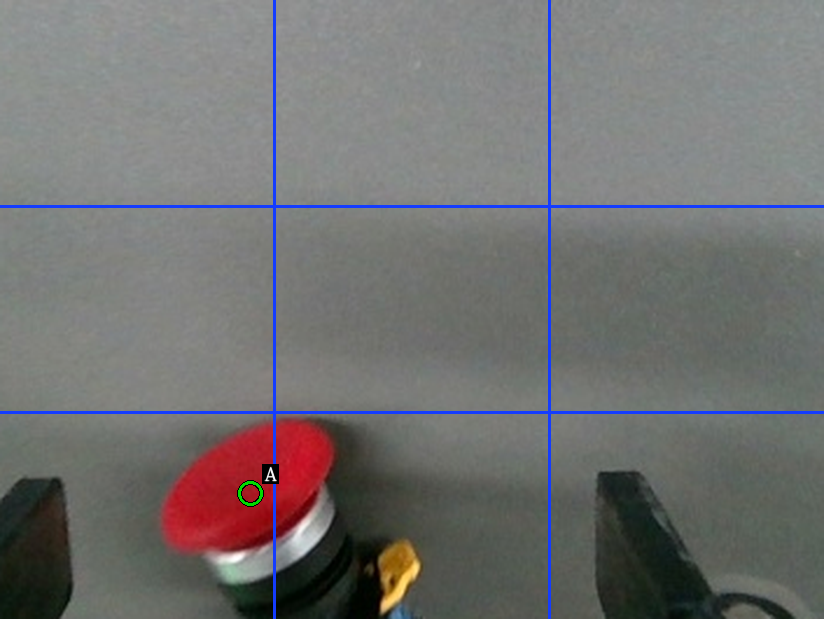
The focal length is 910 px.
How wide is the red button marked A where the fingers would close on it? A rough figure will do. Roughly 4 cm.
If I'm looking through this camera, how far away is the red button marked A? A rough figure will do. It's about 19 cm away.
